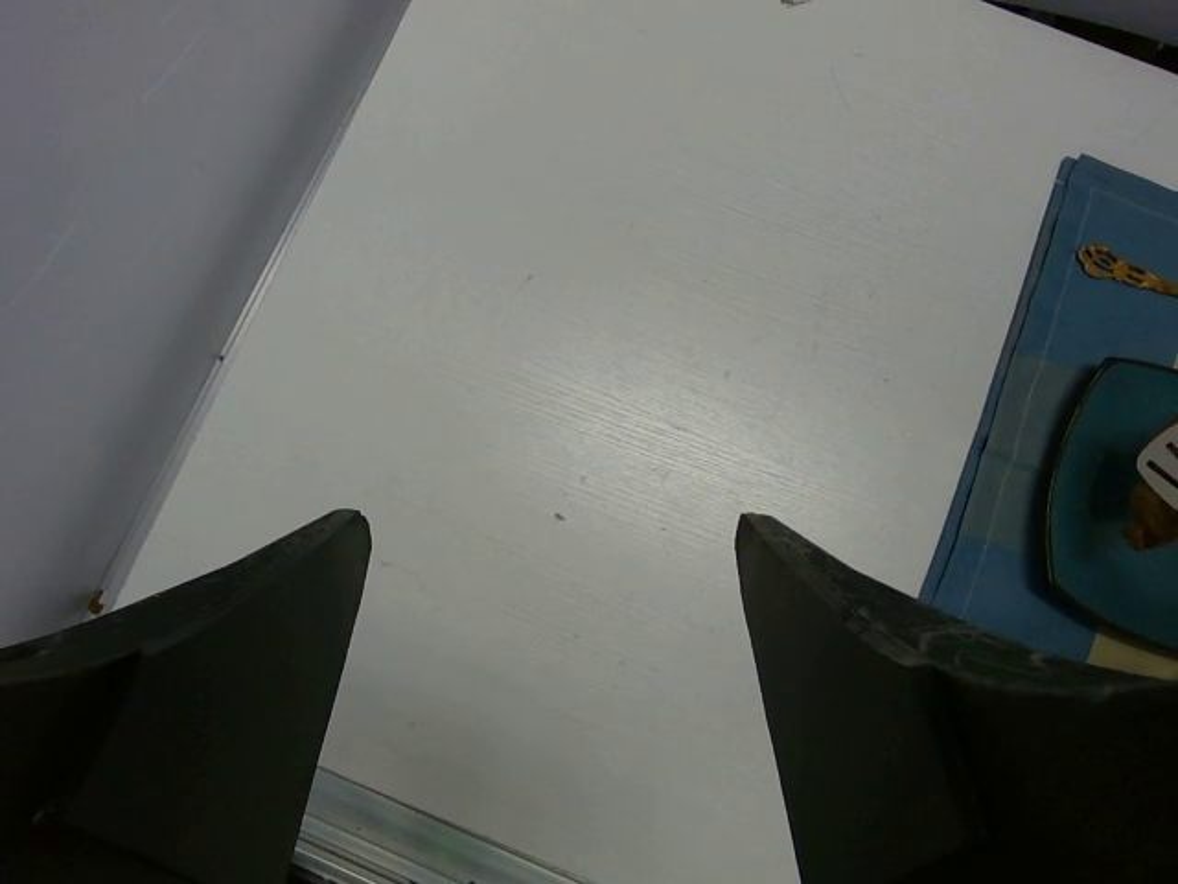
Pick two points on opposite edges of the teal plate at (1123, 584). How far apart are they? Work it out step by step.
Physical size ≈ 17.6 cm
Opposite edges: (1112, 360), (1112, 623)
Size in pixels = 623 - 360 = 263 px
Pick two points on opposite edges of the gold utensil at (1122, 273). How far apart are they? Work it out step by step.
Physical size ≈ 6.7 cm
Opposite edges: (1078, 251), (1164, 294)
Size in pixels = √((1164 - 1078)² + (294 - 251)²) = 96 px
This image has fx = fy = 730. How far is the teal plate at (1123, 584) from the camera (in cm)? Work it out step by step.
Distance from the camera = focal length × physical size / size in pixels = 730 × 17.6 / 263 = 48.9 cm
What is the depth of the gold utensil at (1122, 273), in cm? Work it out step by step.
Distance from the camera = focal length × physical size / size in pixels = 730 × 6.7 / 96 = 50.9 cm
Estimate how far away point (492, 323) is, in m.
0.508
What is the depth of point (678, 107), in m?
0.534
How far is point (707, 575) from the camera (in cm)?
48.4
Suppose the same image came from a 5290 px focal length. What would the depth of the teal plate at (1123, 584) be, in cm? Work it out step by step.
Distance from the camera = focal length × physical size / size in pixels = 5290 × 17.6 / 263 = 354.0 cm
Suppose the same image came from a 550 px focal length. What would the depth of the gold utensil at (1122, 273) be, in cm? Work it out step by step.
Distance from the camera = focal length × physical size / size in pixels = 550 × 6.7 / 96 = 38.4 cm
